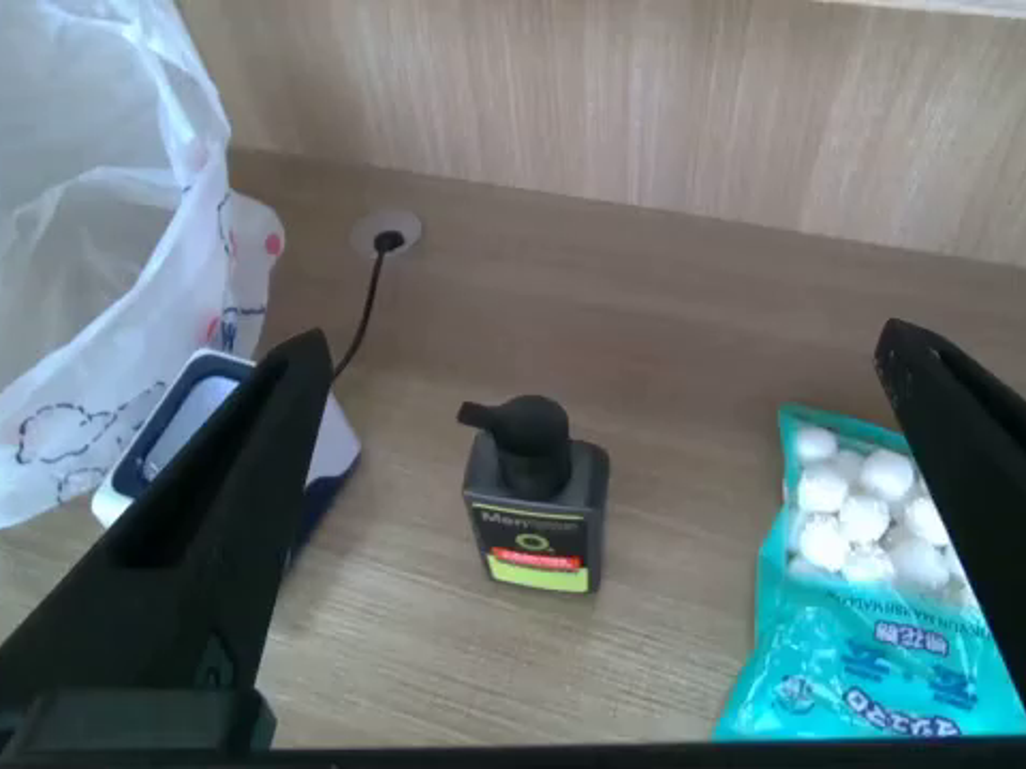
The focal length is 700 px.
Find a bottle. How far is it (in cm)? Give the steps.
Location: (537, 473)
Edges: (464, 494), (605, 494)
Size in pixels = 605 - 464 = 141 px
Actual size: about 6.4 cm
Distance = focal length * actual size / size in pixels = 700 * 6.4 / 141 = 31.8 cm
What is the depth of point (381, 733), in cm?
34.6
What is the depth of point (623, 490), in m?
0.430
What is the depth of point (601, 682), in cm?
36.2
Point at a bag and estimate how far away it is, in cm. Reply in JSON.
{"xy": [71, 255], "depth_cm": 54.6}
